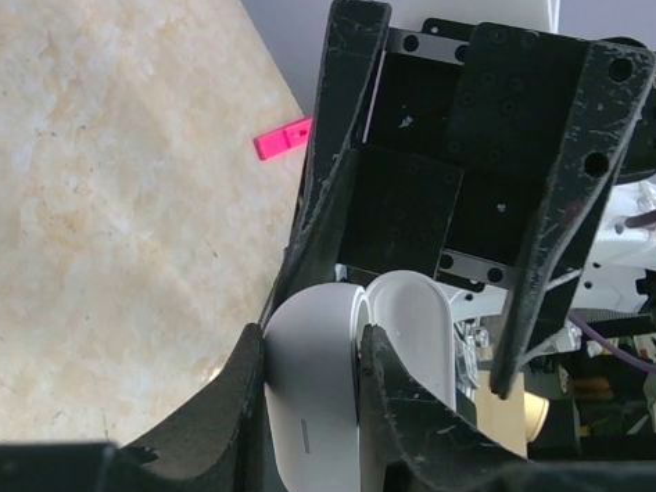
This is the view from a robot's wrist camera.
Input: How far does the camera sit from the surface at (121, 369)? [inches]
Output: About 17.2 in.
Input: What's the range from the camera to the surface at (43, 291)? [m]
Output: About 0.391 m.
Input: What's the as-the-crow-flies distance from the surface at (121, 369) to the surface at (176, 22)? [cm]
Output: About 33.4 cm.
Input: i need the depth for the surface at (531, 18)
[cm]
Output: About 22.4 cm.
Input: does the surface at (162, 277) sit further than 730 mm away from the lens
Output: No.
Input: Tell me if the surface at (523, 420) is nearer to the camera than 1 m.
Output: No.
